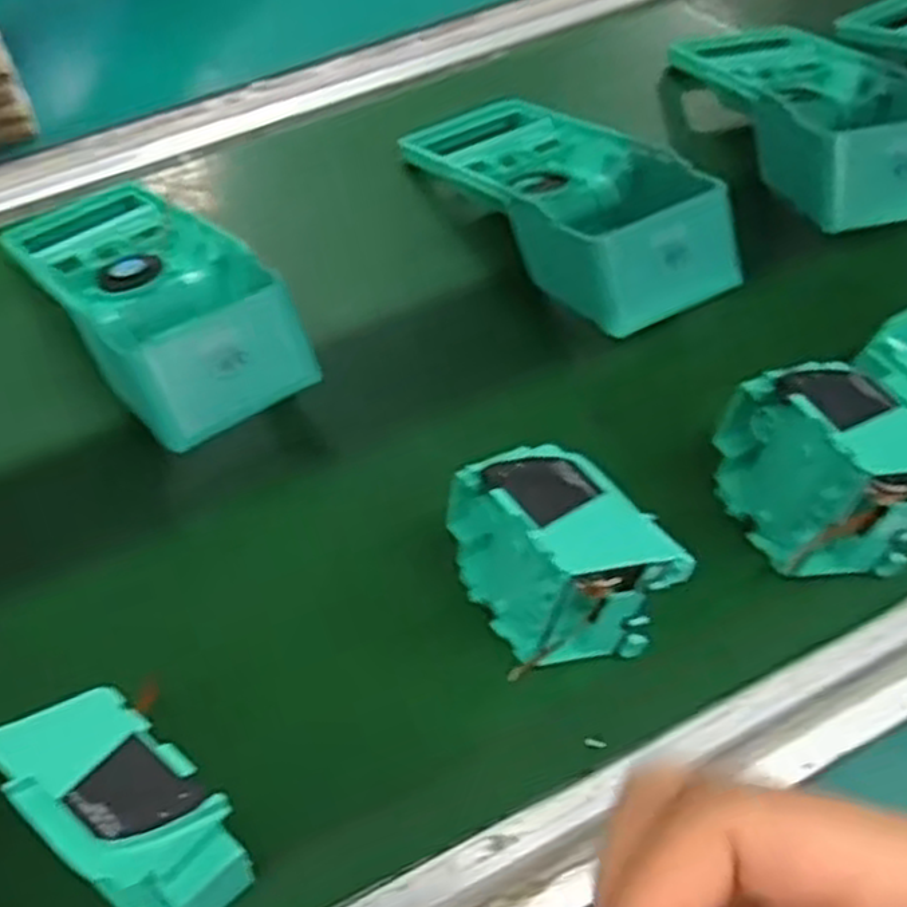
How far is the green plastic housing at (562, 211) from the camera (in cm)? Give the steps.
Edge pixels: (454, 116), (720, 295)
Real span ≈ 16.3 cm
Span in pixels = √((720 - 454)² + (295 - 116)²) = 321 px
Focal length ≈ 960 px
Depth = focal length × real span / span in pixels = 960 × 16.3 / 321 = 48.7 cm
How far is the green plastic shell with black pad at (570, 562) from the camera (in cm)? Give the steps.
Edge pixels: (456, 561), (695, 561)
Real span ≈ 9.0 cm
Span in pixels = 695 - 456 = 239 px
Depth = focal length × real span / span in pixels = 960 × 9.0 / 239 = 36.2 cm
